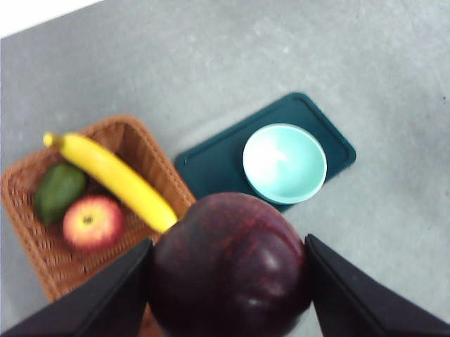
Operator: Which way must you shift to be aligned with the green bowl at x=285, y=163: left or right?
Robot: right
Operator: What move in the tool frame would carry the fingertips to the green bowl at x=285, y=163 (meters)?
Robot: right 0.086; down 0.099; forward 0.372
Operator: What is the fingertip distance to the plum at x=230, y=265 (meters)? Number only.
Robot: 0.030
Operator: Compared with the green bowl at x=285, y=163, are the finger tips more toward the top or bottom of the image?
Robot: bottom
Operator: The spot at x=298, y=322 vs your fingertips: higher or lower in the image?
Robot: lower
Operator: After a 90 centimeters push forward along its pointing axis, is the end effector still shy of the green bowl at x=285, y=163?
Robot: nope
